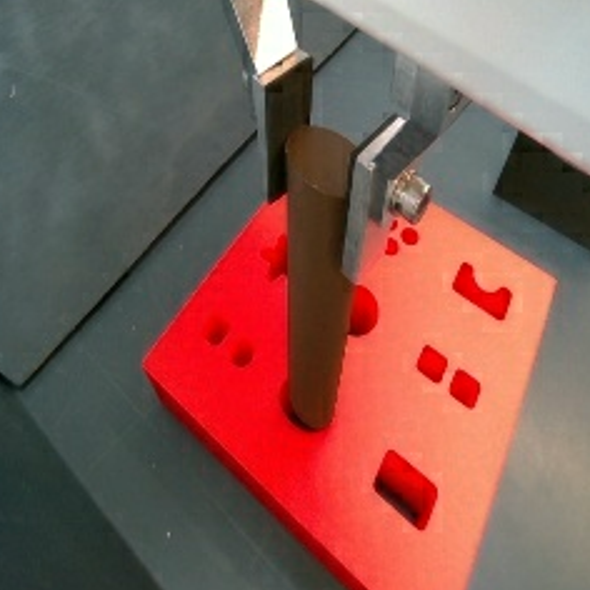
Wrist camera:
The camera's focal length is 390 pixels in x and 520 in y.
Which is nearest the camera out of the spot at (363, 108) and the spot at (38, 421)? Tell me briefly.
Closer: the spot at (38, 421)

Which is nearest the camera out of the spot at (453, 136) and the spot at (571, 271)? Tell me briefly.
Closer: the spot at (571, 271)

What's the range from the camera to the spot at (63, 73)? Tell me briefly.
0.331 meters, roughly.

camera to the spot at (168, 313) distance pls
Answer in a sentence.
It's roughly 0.355 meters from the lens.

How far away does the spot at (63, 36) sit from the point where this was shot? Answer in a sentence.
I'd estimate 0.331 meters.

